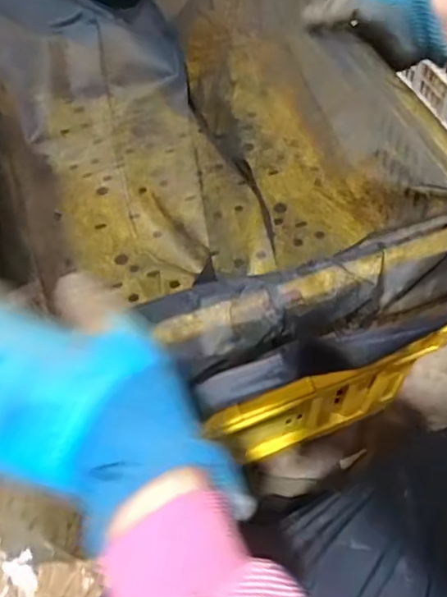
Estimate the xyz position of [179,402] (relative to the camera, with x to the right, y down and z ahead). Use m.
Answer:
(-0.022, 0.051, 0.293)

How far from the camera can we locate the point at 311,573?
0.35 metres

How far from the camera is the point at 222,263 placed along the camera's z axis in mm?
663

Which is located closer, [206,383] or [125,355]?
[125,355]

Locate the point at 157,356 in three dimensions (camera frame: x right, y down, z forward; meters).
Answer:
(-0.035, 0.030, 0.307)

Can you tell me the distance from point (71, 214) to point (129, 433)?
0.49 metres

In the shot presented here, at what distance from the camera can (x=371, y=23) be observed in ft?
1.58

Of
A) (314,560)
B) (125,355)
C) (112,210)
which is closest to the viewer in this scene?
(125,355)

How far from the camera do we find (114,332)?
0.31 meters

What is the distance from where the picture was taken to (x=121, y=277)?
2.179 feet

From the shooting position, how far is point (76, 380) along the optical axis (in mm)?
283

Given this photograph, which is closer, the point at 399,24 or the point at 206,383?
the point at 206,383

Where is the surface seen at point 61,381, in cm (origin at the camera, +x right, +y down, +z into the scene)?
(-7.7, 3.8, 28.1)

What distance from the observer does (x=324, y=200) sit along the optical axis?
1.707 feet

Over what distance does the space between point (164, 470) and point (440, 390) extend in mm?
657

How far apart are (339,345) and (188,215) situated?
1.103 ft

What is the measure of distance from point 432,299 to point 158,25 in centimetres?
47.3

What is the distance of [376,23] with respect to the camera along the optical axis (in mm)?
479

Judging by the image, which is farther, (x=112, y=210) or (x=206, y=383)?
(x=112, y=210)

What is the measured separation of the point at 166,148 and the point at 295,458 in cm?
46.7

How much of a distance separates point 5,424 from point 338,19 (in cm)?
44.5

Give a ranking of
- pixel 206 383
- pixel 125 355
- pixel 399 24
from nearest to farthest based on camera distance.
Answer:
pixel 125 355 → pixel 206 383 → pixel 399 24

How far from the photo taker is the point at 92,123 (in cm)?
80.7
